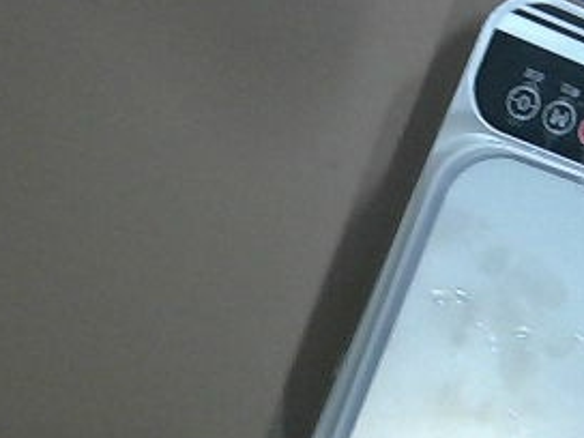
By my estimate, the surface at (329, 11) is 359 millimeters from the camera.
The z-distance from the camera to the surface at (149, 22) is 357 millimeters.
The surface at (63, 54) lies at a distance from the surface at (140, 385) of about 124 millimeters.
From the lens, the surface at (144, 370) is about 379 millimeters away.
The z-distance from the camera to the surface at (63, 54) is 357 millimeters.
